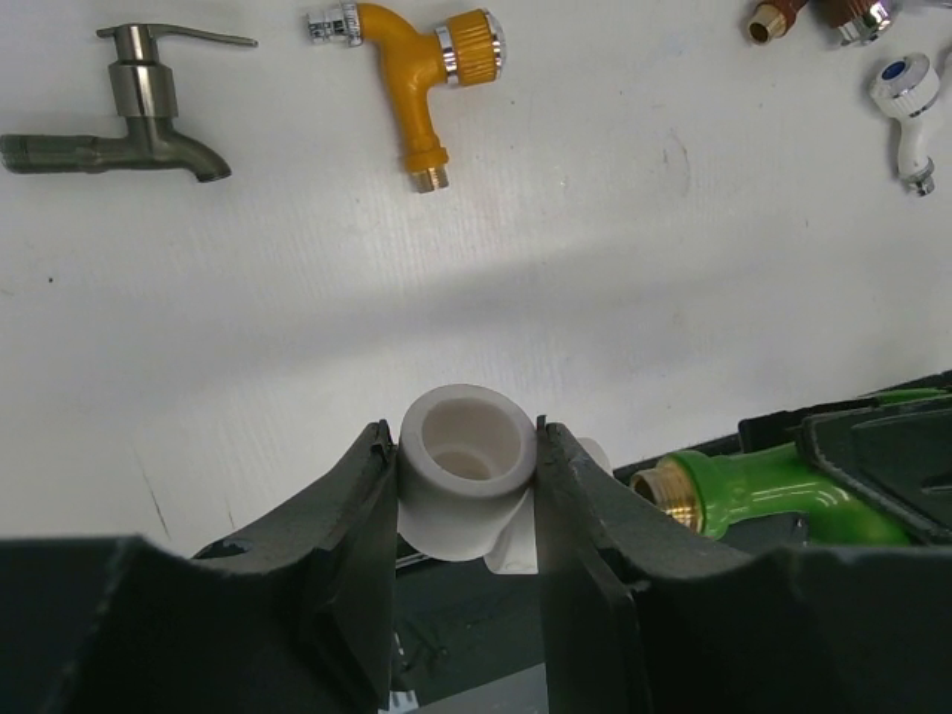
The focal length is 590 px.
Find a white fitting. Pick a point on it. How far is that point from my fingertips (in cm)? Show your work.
Where the fingertips would meet: pixel (472, 433), depth ≈ 14.9 cm
White fitting: pixel (467, 439), depth ≈ 15.1 cm
Ahead = object depth - fingertip depth = 15.1 - 14.9 = 0.2 cm
Right of the fingertips ≈ -0.1 cm
Down from the fingertips ≈ 0.2 cm
Distance = sqrt(ahead^2 + right^2 + down^2) = sqrt(0.2^2 + (-0.1)^2 + 0.2^2) = 0.3 cm
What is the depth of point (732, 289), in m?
0.458
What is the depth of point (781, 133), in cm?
43.2
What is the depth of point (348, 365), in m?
0.387
